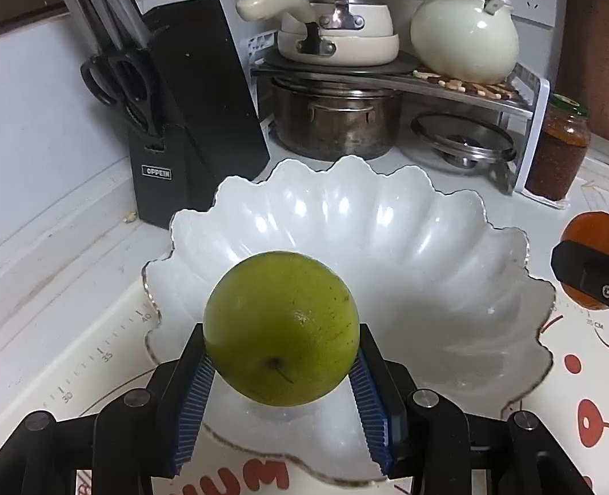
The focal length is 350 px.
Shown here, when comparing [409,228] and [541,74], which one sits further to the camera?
[541,74]

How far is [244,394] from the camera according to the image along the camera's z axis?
0.10 metres

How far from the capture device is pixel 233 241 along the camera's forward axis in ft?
0.97

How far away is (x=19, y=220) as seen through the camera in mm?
265

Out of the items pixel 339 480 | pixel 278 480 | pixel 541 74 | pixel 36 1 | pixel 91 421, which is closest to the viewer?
pixel 91 421

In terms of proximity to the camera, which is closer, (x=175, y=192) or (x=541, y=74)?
(x=175, y=192)

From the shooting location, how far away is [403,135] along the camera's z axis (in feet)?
1.76

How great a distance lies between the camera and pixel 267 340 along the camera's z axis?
88 millimetres

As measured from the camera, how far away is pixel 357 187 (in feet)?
1.10

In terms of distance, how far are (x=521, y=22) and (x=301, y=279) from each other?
0.60 meters

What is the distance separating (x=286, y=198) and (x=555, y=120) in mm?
379

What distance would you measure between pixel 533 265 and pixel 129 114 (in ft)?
1.44

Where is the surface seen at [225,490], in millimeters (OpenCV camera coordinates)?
(-45, 149, 173)

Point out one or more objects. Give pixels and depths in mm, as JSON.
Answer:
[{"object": "green fruit", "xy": [281, 327], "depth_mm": 89}, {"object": "scalloped bowl", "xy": [428, 254], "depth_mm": 313}]

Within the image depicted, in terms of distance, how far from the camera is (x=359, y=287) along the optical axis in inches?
11.66

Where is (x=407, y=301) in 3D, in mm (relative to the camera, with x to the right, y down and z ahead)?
(86, 45, 282)

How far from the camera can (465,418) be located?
6.9 centimetres

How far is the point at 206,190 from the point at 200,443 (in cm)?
23.6
